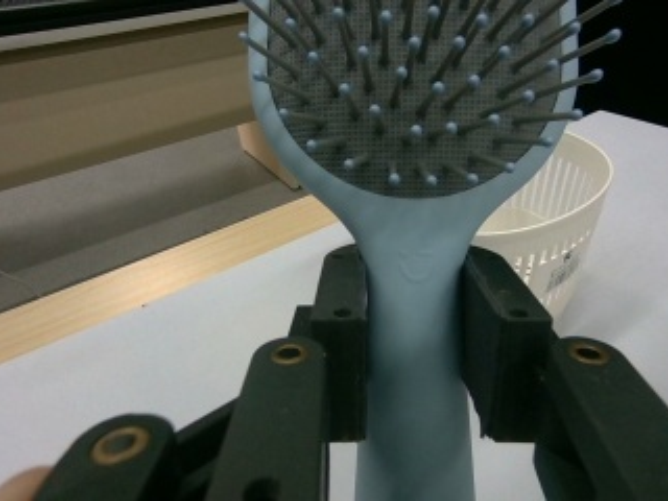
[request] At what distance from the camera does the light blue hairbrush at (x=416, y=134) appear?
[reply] 8.6 centimetres
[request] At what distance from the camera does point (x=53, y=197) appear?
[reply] 206.0 centimetres
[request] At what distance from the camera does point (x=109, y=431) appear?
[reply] 6.1 centimetres
